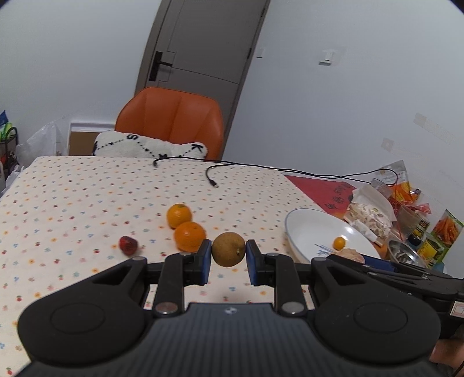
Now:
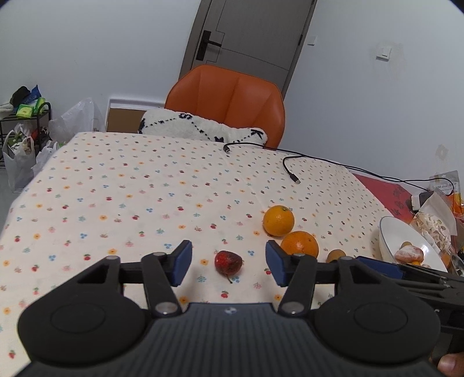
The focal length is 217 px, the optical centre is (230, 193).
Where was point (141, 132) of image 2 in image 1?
[94, 154]
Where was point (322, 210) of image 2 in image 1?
[232, 208]
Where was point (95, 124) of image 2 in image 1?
[58, 148]
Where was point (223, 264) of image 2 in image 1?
[122, 245]
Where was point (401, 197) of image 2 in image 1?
[344, 192]
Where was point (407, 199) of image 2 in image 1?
[350, 193]
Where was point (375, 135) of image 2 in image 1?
[320, 138]
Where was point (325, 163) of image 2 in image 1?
[254, 169]
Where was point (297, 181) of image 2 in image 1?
[215, 186]
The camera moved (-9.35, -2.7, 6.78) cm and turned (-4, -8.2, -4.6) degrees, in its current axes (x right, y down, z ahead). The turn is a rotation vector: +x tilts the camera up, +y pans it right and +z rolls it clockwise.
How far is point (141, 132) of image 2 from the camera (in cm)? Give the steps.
Same point in image 1: (94, 154)
Lens distortion: too large to triangulate
Estimated depth ≈ 71.9 cm
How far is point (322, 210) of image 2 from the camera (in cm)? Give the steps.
Same point in image 1: (232, 208)
Lens distortion: too large to triangulate
Estimated depth ≈ 35.0 cm
